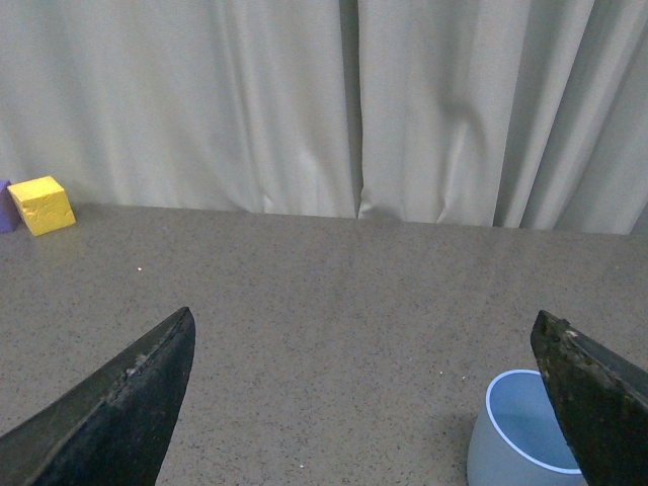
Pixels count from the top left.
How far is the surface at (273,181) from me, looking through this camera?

It's 65.5 cm away.

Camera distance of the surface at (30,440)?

That's 5.9 cm.

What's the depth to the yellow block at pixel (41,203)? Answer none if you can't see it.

Roughly 58.4 cm.

